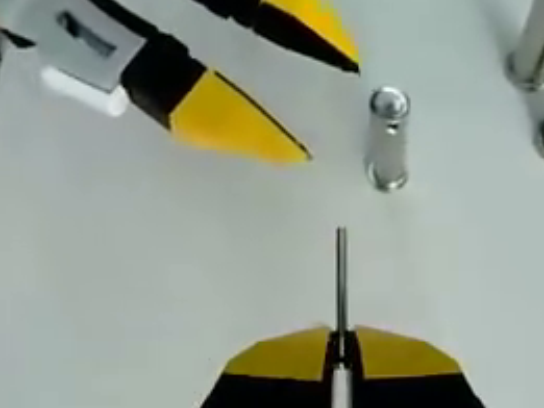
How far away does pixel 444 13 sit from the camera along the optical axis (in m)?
0.215

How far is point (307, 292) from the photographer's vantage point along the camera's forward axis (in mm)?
186

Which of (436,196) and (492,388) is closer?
(492,388)

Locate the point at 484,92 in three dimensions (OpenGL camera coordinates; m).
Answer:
(0.104, 0.053, -0.194)

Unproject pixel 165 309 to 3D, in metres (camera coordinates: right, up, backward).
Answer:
(-0.049, -0.049, -0.197)

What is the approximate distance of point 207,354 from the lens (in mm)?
186

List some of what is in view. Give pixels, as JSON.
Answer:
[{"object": "cotter pin", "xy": [342, 279]}]

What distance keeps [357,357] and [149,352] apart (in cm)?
12.5

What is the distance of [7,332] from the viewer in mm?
212

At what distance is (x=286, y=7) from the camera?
145 millimetres

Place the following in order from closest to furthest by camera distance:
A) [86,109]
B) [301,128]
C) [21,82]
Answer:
[301,128]
[86,109]
[21,82]

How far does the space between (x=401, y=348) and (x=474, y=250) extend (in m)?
0.095

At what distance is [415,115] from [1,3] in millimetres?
185

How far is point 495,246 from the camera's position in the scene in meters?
0.172

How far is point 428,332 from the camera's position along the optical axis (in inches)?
6.62

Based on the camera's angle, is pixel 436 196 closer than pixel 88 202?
Yes

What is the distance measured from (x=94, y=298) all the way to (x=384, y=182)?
0.151 m

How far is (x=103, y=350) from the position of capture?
197mm
